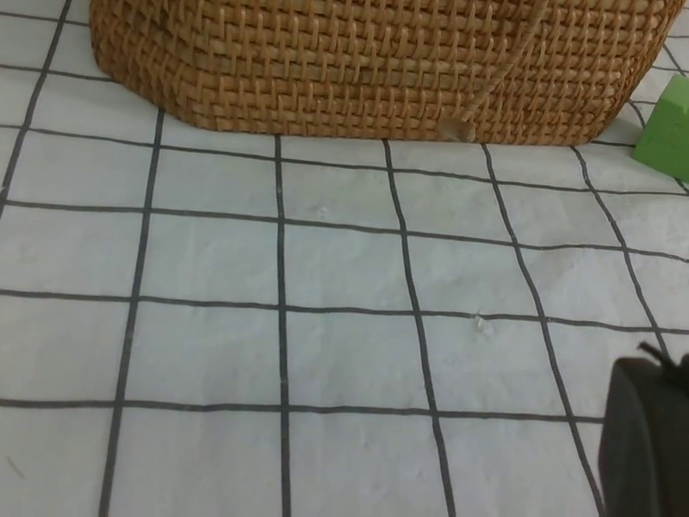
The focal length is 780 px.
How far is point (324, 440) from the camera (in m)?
0.233
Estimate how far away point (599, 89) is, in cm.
35.8
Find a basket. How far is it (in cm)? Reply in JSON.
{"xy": [395, 18], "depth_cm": 30.7}
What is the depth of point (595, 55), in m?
0.345
